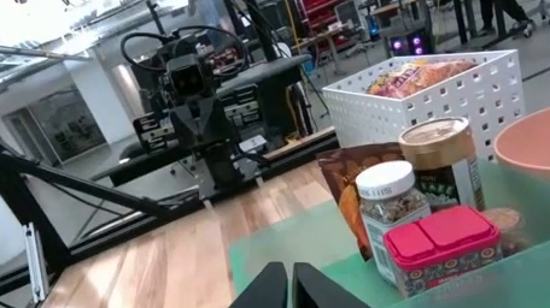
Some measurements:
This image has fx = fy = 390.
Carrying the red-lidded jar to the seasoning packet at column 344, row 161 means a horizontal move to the left in the frame.
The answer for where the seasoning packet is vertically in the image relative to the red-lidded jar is up.
